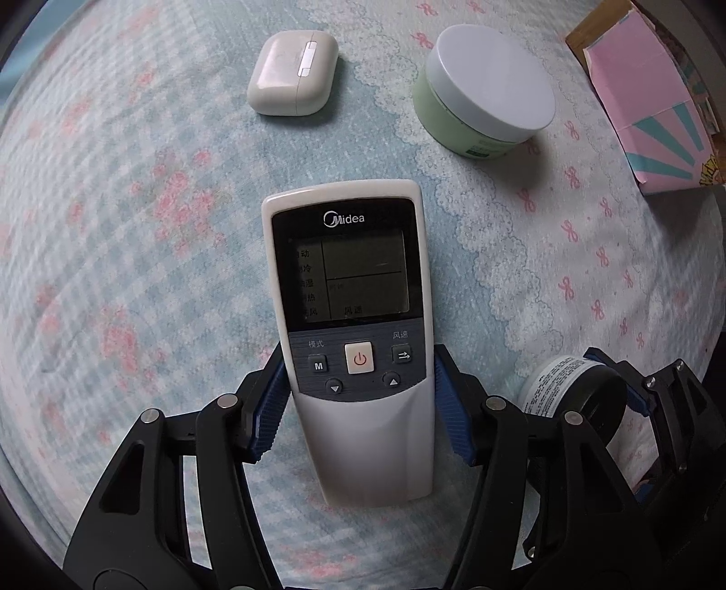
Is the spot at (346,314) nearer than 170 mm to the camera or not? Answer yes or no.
yes
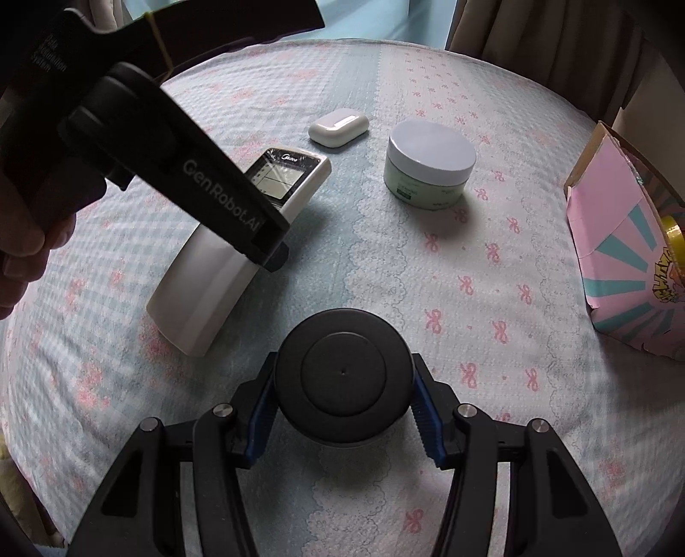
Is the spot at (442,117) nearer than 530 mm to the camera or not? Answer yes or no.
yes
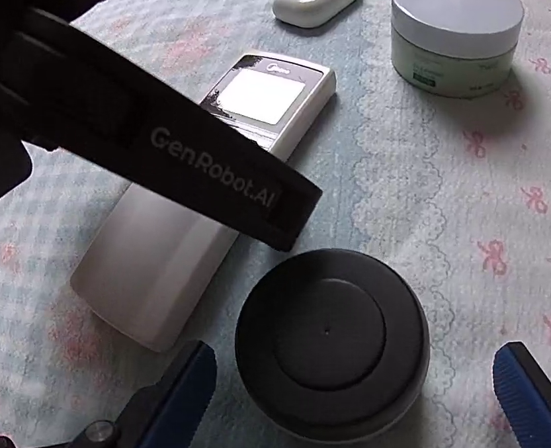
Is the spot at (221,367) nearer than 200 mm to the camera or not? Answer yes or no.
yes
